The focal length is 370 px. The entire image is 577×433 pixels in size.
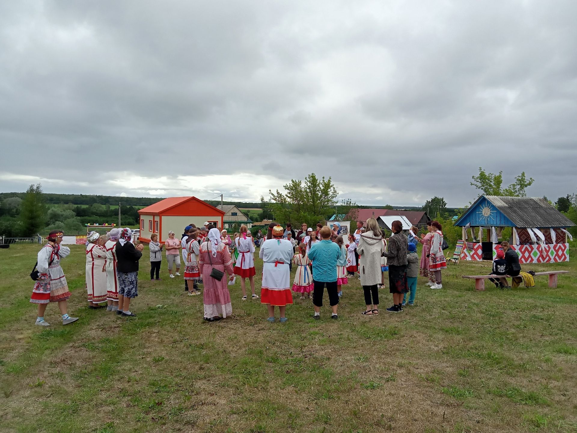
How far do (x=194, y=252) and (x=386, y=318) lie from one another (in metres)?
5.60

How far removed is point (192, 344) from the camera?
628cm

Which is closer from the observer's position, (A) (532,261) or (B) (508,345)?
(B) (508,345)

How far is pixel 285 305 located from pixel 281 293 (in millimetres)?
688

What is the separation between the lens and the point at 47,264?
682 cm

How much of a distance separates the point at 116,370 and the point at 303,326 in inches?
131

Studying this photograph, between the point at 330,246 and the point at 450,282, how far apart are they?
686cm

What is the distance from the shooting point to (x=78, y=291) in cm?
1098

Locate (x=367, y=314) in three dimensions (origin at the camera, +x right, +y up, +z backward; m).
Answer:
(1.70, -2.11, -7.99)

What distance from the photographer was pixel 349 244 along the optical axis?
12.2 meters

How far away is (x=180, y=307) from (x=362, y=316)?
438 cm

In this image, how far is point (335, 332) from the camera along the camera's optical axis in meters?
6.81

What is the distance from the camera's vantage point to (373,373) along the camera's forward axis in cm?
499

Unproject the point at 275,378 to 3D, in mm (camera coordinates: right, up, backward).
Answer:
(-168, -2128, -4891)

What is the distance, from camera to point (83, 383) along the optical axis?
487 cm

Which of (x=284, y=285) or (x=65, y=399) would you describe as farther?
(x=284, y=285)

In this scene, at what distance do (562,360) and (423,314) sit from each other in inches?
113

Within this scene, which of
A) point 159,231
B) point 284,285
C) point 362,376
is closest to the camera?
point 362,376

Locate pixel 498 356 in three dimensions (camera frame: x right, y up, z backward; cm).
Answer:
(306, -204, -544)

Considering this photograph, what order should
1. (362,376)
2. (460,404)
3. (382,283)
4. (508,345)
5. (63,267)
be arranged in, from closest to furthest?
1. (460,404)
2. (362,376)
3. (508,345)
4. (382,283)
5. (63,267)

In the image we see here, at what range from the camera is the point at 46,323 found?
23.7 feet

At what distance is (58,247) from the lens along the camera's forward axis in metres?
7.30
